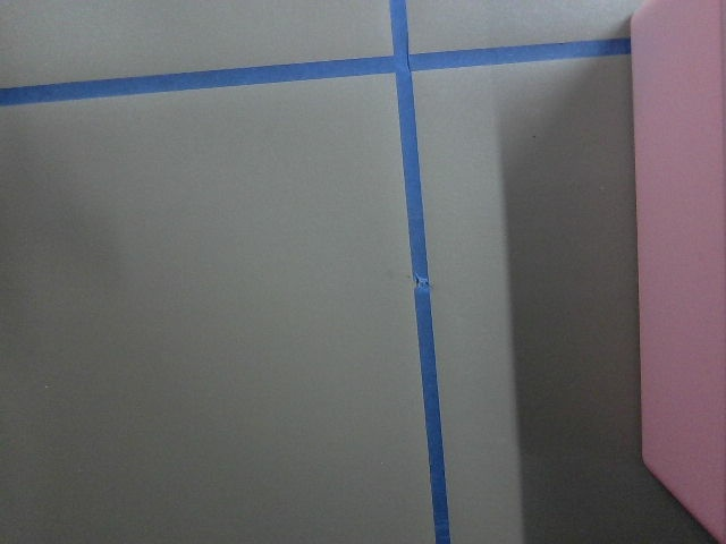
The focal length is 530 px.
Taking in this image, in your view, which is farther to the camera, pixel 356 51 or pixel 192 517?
pixel 192 517

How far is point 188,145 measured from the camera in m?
0.320

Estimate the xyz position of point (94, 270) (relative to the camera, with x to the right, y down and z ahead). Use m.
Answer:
(-0.166, -0.003, 0.326)

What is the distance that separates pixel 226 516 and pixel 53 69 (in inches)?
11.79

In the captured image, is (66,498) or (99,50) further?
(66,498)

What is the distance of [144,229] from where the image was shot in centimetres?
32.5

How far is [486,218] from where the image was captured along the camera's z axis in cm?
33.6

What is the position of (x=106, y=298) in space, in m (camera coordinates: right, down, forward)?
(-0.160, 0.015, 0.329)

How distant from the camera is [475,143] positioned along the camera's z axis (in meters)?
0.329

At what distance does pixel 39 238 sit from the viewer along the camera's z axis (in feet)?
1.057

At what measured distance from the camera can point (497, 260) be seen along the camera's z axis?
1.114 feet

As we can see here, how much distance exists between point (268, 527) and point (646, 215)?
316 millimetres

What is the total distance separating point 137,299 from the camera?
0.330 meters

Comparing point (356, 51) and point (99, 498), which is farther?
point (99, 498)

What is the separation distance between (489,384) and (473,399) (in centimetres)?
1.4

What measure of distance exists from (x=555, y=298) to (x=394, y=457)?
0.149m

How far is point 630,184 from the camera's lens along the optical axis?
1.109ft

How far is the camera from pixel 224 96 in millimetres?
318

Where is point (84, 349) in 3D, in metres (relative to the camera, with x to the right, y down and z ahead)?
(-0.176, 0.047, 0.332)

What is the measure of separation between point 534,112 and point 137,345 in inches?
11.37

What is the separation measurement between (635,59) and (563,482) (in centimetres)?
27.8
